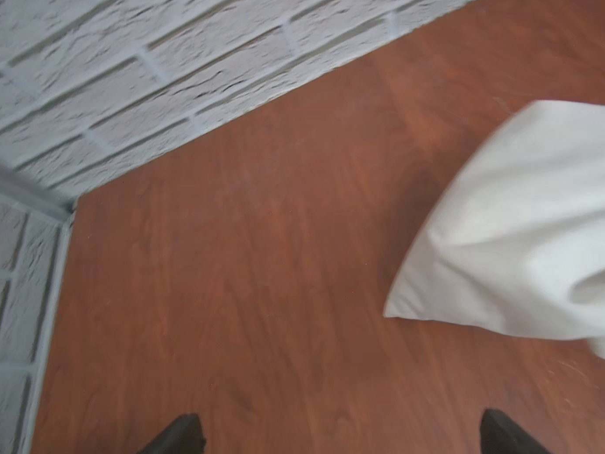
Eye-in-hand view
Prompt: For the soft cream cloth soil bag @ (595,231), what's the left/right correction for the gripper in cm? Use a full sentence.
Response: The lateral move that lines the hand up with the soft cream cloth soil bag is 14.2 cm right.

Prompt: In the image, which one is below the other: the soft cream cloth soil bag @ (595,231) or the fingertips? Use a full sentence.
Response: In the image, the fingertips are below the soft cream cloth soil bag @ (595,231).

